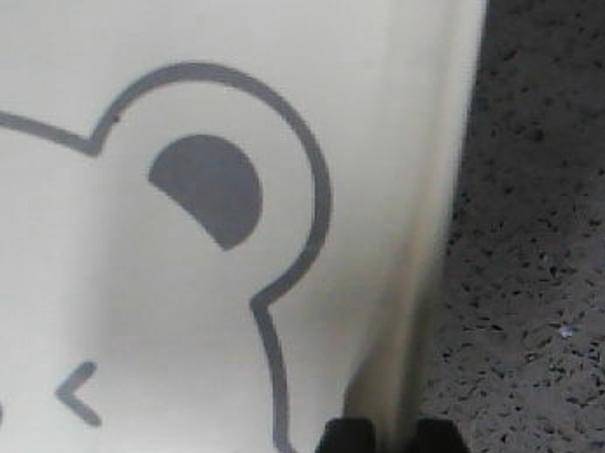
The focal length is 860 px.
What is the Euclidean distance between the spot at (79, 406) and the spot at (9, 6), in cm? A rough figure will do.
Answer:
6 cm
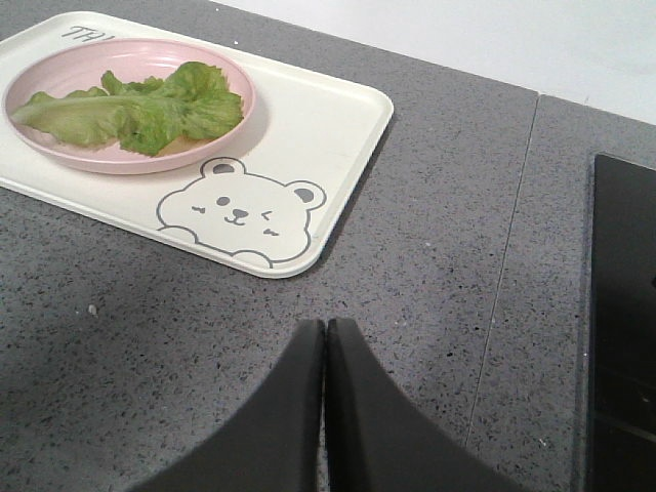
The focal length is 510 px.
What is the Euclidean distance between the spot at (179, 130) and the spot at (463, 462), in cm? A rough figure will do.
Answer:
38 cm
